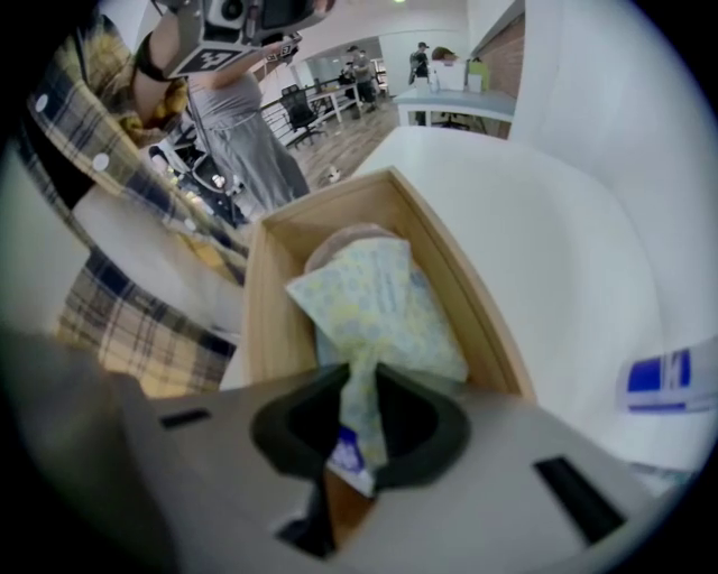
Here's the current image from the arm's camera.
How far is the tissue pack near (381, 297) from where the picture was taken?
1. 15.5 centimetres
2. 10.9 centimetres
2

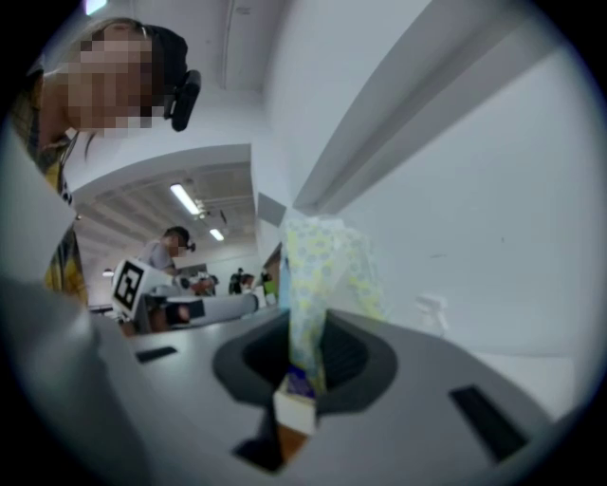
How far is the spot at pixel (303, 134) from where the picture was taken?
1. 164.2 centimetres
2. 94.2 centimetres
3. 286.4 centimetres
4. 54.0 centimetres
4

